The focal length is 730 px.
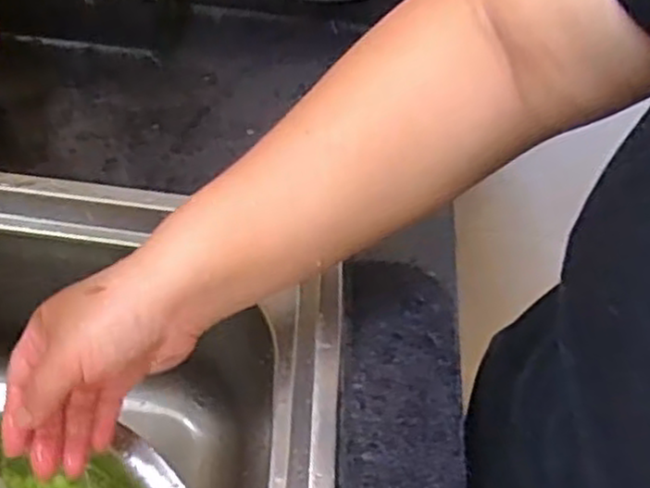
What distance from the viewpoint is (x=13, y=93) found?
0.495 metres

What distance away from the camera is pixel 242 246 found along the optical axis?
13.84 inches

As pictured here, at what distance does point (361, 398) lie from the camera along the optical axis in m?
0.402

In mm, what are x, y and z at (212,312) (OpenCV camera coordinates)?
(-57, 35, 362)

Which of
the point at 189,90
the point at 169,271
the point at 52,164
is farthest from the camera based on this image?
the point at 189,90

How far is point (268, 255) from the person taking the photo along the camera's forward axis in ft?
1.177

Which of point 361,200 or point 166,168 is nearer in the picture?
point 361,200

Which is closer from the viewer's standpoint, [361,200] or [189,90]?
[361,200]

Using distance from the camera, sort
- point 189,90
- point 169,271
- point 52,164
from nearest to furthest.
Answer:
point 169,271, point 52,164, point 189,90

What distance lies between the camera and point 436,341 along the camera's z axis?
432 millimetres

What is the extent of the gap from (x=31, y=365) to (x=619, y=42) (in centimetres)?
30.1

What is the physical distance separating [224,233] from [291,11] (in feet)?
0.899

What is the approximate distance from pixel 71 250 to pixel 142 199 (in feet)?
0.185

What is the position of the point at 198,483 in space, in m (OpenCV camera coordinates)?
(-0.096, 0.184, 0.534)

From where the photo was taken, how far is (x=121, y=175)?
46.4cm

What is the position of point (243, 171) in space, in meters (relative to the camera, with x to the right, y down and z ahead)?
(-0.041, -0.034, 0.362)

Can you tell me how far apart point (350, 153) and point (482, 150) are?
0.217 feet

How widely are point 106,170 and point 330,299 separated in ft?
0.547

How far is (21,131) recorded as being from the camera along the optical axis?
0.473 metres

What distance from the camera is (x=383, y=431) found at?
39.2 centimetres

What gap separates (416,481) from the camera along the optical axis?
1.242 feet

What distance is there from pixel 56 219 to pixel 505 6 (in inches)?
10.75
